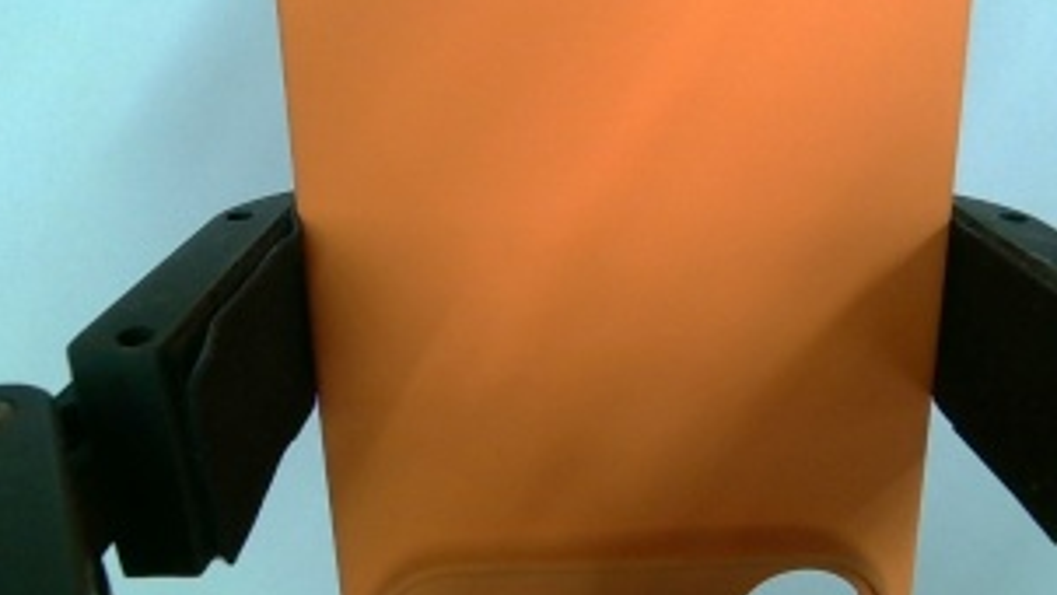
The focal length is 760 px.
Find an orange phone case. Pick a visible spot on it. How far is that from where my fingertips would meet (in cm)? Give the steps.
Where the fingertips would meet: pixel (638, 251), depth ≈ 11.2 cm
Orange phone case: pixel (624, 12), depth ≈ 7.7 cm
Forward = object depth − fingertip depth = 7.7 − 11.2 = -3.5 cm
Right of the fingertips ≈ -0.4 cm
Down from the fingertips ≈ -2.5 cm
Distance = √(forward² + right² + down²) = √((-3.5)² + (-0.4)² + (-2.5)²) = 4.3 cm
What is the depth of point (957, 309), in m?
0.087
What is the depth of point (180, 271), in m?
0.076
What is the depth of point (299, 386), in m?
0.085
